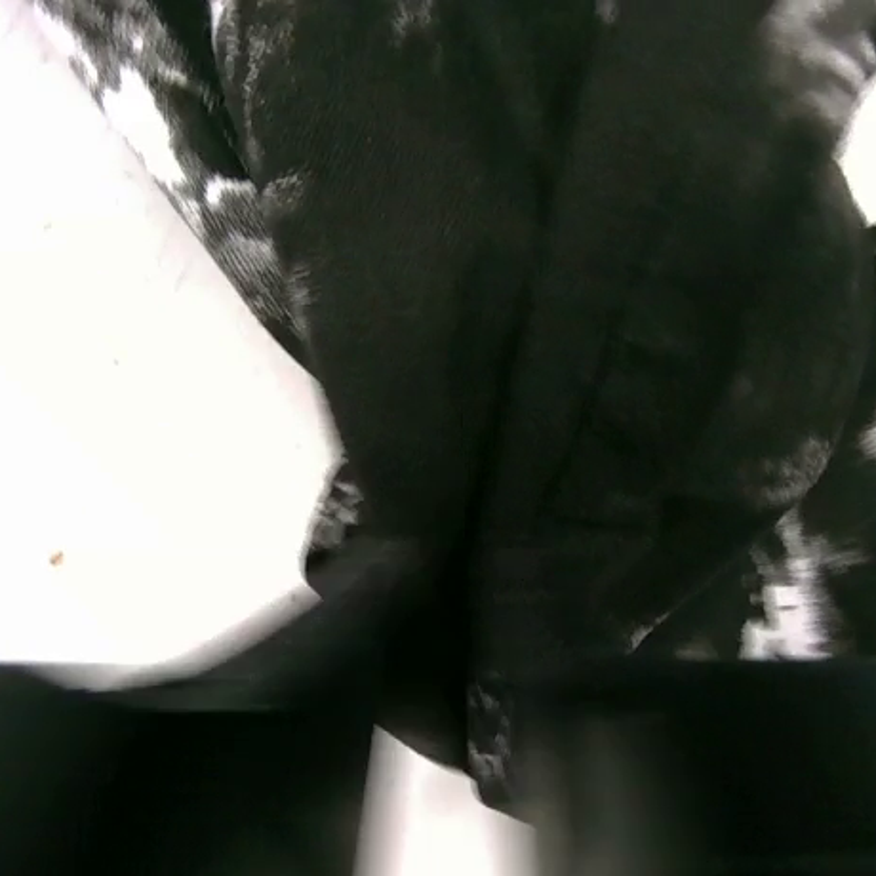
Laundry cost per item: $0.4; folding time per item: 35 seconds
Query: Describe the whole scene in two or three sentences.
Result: A crumpled piece of dark fabric with some mottled black-and-white areas fills much of the view. It lies against a very bright white surface, which shows at the left and bottom. Blurry dark shapes, likely parts of the gripper, cross the bottom edge.
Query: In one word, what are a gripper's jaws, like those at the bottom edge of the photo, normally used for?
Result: Grasping
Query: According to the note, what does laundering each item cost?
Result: $0.4 per item
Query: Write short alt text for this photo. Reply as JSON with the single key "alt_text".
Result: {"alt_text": "Close-up of crumpled black fabric with mottled black-and-white patches on a bright white surface"}
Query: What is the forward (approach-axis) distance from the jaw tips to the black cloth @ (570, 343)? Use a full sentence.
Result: Only counting the approach direction, the black cloth @ (570, 343) is forward of the fingertip plane by 2.0 in.
